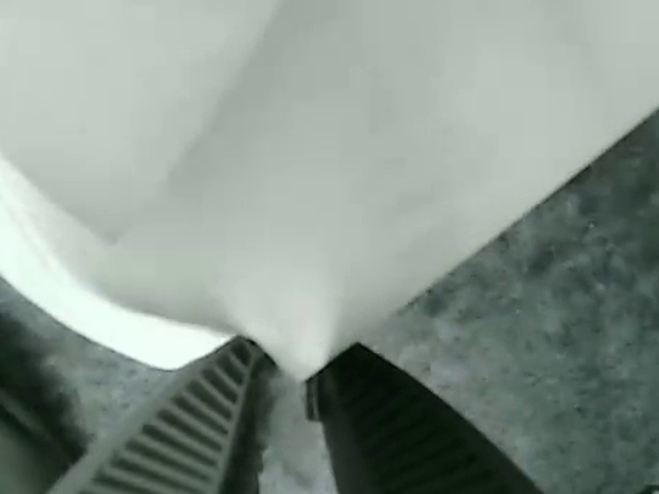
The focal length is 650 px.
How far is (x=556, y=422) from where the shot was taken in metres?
0.19

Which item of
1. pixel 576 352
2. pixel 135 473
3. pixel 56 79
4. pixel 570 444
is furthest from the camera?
pixel 570 444

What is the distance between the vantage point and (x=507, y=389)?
182 millimetres

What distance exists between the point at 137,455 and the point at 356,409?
4.0cm

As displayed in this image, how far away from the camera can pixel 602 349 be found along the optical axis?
18.0 centimetres

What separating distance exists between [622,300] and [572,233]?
1.25 inches

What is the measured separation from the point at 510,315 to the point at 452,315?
16 millimetres

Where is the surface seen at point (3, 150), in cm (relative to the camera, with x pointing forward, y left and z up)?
(12.6, 6.3, 1.9)

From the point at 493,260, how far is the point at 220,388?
0.233ft

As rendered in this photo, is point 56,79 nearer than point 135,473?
No

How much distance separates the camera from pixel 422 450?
0.11 m

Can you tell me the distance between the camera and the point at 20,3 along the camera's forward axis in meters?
0.11

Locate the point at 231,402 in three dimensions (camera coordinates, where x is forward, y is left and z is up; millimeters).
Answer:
(118, 18, -28)

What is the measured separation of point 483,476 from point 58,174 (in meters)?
0.10

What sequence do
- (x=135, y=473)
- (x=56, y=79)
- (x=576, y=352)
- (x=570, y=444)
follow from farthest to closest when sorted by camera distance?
(x=570, y=444) → (x=576, y=352) → (x=56, y=79) → (x=135, y=473)

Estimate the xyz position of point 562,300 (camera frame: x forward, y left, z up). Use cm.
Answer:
(16.6, -5.9, -1.4)

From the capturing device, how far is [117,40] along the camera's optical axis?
119 millimetres

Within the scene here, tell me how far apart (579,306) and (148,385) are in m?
0.11

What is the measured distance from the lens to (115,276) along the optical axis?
0.14 m

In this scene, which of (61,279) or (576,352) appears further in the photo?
(576,352)

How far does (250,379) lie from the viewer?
12.5cm

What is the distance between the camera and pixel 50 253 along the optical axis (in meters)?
0.14

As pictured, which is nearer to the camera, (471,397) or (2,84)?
(2,84)
